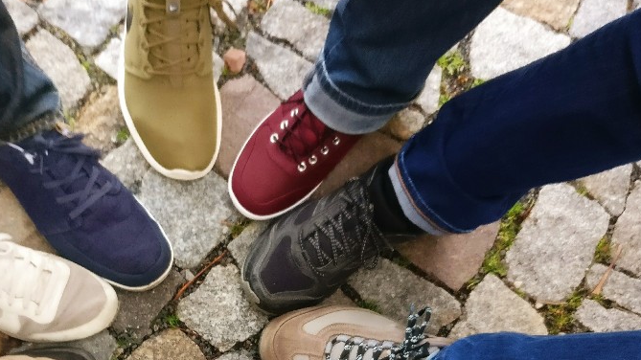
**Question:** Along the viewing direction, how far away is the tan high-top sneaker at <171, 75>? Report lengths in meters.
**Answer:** Roughly 0.786 m.

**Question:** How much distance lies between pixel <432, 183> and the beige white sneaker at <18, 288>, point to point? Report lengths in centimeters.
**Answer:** Approximately 42.1 cm.

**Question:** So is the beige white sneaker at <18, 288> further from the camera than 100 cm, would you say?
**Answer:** No

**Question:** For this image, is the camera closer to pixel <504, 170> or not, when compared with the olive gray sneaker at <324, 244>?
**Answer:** Yes

